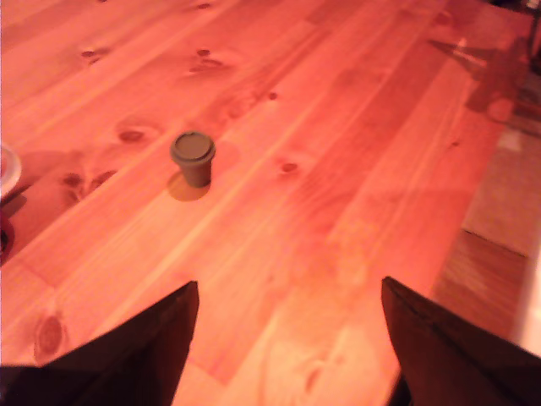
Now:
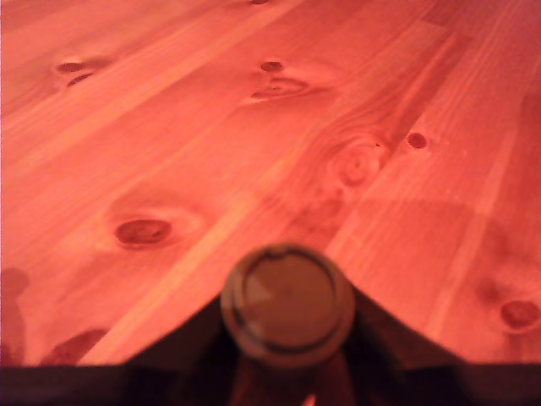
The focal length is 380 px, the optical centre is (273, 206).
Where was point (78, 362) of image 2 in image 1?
[106, 180]
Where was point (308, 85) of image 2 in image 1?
[222, 64]
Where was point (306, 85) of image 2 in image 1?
[221, 64]
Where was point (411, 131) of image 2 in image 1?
[271, 91]
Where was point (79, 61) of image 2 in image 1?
[92, 50]
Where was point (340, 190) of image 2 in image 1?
[226, 119]
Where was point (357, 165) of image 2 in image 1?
[237, 108]
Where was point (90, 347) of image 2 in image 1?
[110, 176]
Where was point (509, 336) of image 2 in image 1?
[281, 174]
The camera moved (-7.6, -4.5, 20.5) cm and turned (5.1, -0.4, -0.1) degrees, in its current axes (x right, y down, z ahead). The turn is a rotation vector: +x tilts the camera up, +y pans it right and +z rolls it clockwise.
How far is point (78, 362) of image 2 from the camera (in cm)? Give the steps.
Same point in image 1: (106, 180)
Lens distortion: small
Corrected for the turn = (106, 180) rotated by (-5.1, 0.4, 0.1) degrees = (110, 214)
Shift in y = 214 − 362 = -148 px
Pixels from centre = 214 − 206 = 8 px
Depth = (focal length × move down − pixels from centre × move ahead) ÷ shift = (380 × (-4.5) − 8 × 20.5) ÷ (-148) = (-1710 − 164) ÷ (-148) = -1874 ÷ (-148) = 12.7 cm
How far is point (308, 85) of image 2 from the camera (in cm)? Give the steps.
Same point in image 1: (222, 64)
Lens distortion: small
Corrected for the turn = (222, 64) rotated by (-5.1, 0.4, 0.1) degrees = (226, 101)
Shift in x = 226 − 308 = -82 px
Pixels from centre = 226 − 273 = -47 px
Depth = (focal length × move right − pixels from centre × move ahead) ÷ shift = (380 × (-7.6) − (-47) × 20.5) ÷ (-82) = (-2888 − (-963.5)) ÷ (-82) = -1924.5 ÷ (-82) = 23.5 cm
